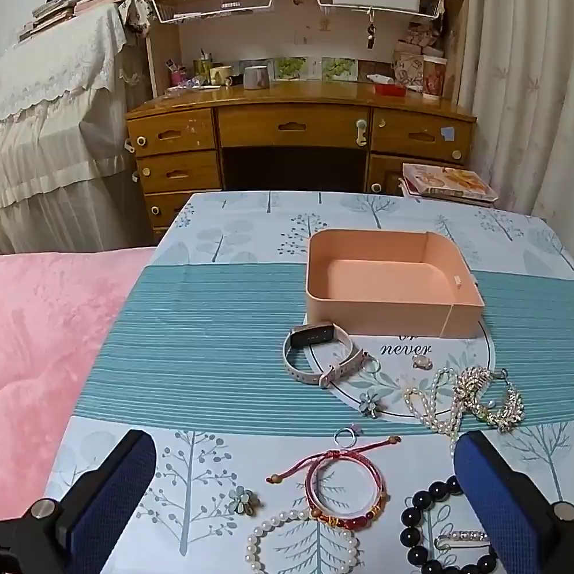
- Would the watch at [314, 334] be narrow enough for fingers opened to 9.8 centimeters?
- Yes
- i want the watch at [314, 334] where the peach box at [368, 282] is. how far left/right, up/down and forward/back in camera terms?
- 6.7 centimeters right, then 6.1 centimeters up, then 7.1 centimeters forward
